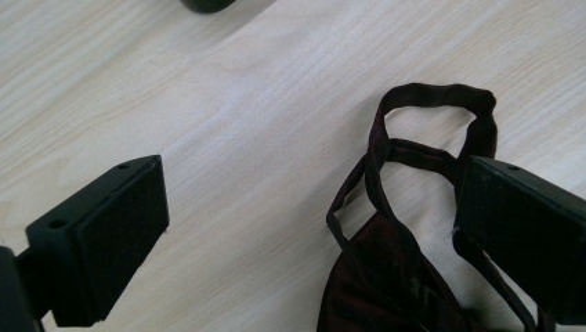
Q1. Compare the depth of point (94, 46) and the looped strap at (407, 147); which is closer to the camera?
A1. the looped strap at (407, 147)

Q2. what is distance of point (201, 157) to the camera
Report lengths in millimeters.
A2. about 147 mm

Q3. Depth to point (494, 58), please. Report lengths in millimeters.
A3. about 135 mm

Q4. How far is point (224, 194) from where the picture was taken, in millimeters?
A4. about 144 mm

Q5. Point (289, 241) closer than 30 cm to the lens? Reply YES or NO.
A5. YES

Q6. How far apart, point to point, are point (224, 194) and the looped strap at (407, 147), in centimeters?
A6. about 8.6 cm

